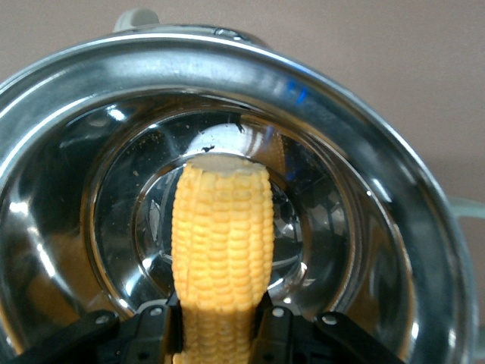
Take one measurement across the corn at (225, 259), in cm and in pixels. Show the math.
True size ~ 4.2 cm
Opposite edges: (172, 259), (272, 259)
Size in the image = 272 - 172 = 100 px
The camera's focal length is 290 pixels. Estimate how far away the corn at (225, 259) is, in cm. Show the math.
Depth = focal length * true size / size in the image = 290 * 4.2 / 100 = 12.2 cm
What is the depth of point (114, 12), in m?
0.228
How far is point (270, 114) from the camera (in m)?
0.110
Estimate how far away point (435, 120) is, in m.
0.214
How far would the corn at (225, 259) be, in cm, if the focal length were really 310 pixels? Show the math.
Depth = focal length * true size / size in the image = 310 * 4.2 / 100 = 13.0 cm
